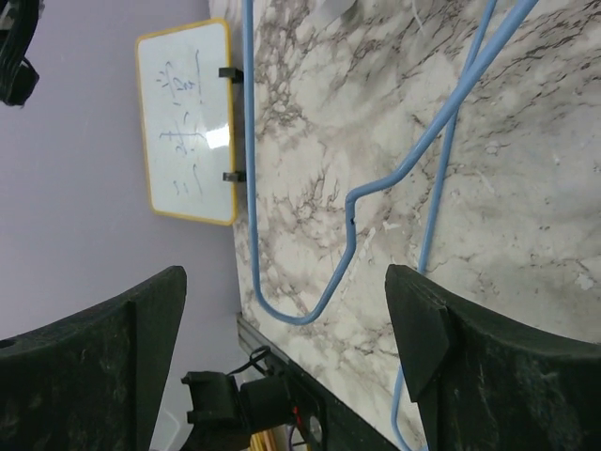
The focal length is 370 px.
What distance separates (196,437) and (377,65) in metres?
0.417

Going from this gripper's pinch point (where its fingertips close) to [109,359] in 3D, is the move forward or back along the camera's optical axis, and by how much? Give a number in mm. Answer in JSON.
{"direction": "back", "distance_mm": 61}

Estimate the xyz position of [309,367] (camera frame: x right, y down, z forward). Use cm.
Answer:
(0.9, 16.6, 43.7)

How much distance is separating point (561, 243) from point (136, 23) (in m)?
0.764

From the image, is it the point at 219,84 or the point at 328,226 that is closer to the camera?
the point at 328,226

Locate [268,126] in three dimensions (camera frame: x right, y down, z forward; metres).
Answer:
(-0.044, -0.129, 0.474)

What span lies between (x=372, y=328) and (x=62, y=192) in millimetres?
593

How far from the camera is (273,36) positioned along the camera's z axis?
1.395ft

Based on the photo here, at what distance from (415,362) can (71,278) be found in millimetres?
685

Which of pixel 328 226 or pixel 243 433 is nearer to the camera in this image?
pixel 328 226

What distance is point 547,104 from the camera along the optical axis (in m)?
0.157

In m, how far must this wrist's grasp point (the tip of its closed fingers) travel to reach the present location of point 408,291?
0.050

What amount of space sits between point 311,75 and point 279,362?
377 millimetres

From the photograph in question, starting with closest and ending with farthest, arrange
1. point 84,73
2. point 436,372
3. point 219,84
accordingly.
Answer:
point 436,372 → point 219,84 → point 84,73

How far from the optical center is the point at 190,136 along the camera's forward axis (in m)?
0.589

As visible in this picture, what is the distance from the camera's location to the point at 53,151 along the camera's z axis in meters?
0.625

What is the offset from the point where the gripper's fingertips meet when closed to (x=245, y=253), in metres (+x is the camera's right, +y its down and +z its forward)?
(-0.091, 0.027, 0.493)

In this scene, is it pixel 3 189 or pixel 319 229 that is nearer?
pixel 319 229

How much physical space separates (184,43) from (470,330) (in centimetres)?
60.2

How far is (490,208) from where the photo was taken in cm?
18.8

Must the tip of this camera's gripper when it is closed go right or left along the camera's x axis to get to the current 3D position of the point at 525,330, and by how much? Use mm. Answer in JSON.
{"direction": "right", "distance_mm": 56}

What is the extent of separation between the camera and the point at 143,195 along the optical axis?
681 millimetres

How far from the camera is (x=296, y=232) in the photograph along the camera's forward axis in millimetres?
427

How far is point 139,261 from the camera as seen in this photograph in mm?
681

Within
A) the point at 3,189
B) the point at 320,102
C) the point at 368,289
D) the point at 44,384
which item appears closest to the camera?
the point at 44,384

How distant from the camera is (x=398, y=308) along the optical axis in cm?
13.3

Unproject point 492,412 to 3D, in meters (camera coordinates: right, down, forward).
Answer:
(0.037, 0.036, 0.071)
